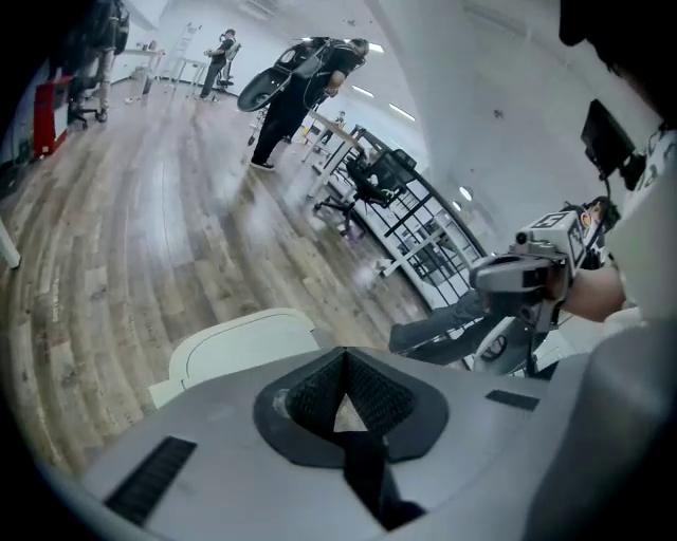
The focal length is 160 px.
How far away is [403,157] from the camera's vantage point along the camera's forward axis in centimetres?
166.5

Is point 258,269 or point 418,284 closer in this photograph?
point 258,269

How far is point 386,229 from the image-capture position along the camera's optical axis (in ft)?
7.382

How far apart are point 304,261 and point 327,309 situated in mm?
348

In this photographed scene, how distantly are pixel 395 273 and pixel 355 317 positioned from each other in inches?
42.95

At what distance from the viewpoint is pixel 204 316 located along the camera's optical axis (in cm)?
49.0

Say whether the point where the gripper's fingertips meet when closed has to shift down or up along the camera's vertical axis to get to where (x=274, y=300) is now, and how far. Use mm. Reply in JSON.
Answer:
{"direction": "down", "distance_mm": 101}

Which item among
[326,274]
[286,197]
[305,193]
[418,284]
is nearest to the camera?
[326,274]

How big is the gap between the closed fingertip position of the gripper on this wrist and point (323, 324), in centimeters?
78.4

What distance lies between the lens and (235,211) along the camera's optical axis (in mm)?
879

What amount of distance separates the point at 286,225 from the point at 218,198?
0.506 meters

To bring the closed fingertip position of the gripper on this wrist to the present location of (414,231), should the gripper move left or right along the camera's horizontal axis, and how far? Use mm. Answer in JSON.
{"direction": "right", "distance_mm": 989}

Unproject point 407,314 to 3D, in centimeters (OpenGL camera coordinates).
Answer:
(67.9, -46.6, -154.0)

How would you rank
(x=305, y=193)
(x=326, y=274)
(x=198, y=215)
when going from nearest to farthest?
(x=198, y=215), (x=326, y=274), (x=305, y=193)

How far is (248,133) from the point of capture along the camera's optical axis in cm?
176.1

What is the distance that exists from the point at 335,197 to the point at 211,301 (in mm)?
2082

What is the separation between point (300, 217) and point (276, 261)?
1.964 feet

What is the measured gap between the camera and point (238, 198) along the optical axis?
0.964m

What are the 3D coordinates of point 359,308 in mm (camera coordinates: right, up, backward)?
(126, -280, -1122)

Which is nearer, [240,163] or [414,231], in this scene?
[240,163]

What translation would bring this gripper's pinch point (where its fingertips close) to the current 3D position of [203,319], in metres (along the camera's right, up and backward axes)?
(-0.532, -0.139, -0.371)

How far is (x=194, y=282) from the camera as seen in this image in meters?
0.522

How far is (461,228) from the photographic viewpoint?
163.6 centimetres

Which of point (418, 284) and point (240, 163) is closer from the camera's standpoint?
point (240, 163)

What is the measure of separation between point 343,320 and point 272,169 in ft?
5.586

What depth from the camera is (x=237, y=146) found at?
1.362 metres

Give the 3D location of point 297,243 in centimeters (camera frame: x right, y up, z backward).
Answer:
(-30.9, 18.1, -109.7)
